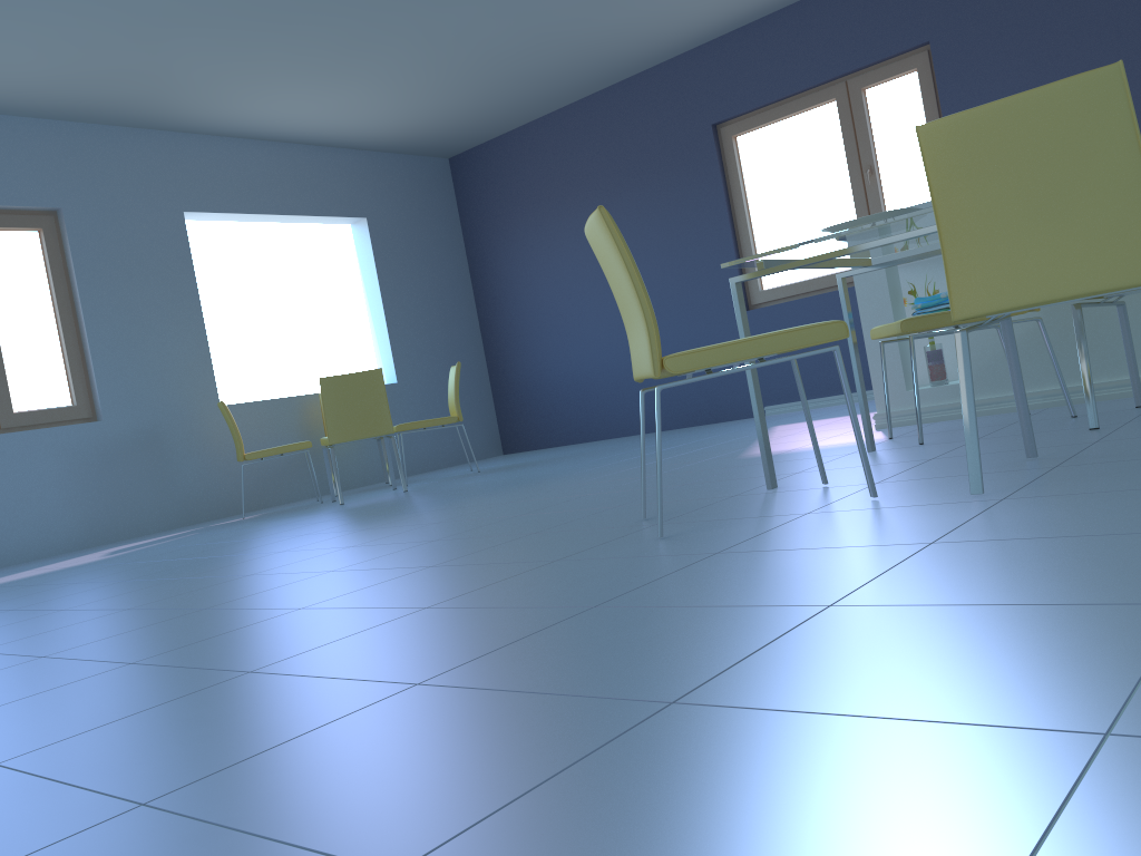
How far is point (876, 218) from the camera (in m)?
2.37
